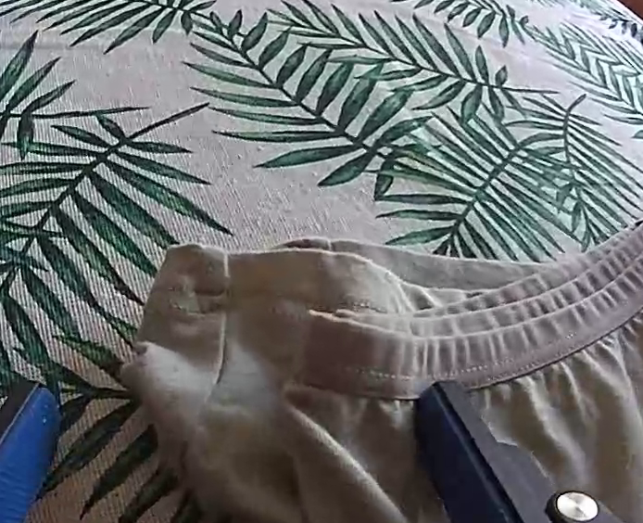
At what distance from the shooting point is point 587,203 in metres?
0.206

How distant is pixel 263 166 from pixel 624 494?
138mm

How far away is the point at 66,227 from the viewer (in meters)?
0.141

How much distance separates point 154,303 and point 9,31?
15.3cm

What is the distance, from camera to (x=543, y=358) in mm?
133

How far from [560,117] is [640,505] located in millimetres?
178

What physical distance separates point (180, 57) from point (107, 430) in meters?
0.145

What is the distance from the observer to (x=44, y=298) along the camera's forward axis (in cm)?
12.7

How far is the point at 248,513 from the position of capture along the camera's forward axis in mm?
99

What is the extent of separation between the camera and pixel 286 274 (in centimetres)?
12.2

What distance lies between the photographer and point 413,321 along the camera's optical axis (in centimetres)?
12.5

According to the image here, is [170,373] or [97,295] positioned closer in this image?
[170,373]

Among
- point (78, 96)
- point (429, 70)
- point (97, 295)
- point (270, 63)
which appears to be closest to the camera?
point (97, 295)

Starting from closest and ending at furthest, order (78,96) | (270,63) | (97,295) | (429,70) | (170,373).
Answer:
(170,373) < (97,295) < (78,96) < (270,63) < (429,70)

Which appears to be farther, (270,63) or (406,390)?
(270,63)

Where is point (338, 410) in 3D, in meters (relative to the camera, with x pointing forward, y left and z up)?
(0.108, -0.004, -0.028)

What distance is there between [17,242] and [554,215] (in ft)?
0.570

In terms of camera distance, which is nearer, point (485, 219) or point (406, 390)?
point (406, 390)

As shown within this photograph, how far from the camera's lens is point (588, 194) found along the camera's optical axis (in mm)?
210

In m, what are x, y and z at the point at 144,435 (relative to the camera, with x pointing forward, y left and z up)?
(0.113, 0.037, -0.037)

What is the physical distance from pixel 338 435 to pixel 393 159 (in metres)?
0.110

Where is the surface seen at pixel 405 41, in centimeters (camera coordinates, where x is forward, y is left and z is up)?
(25.0, -4.1, 10.0)

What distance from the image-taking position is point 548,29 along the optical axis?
31.3 cm
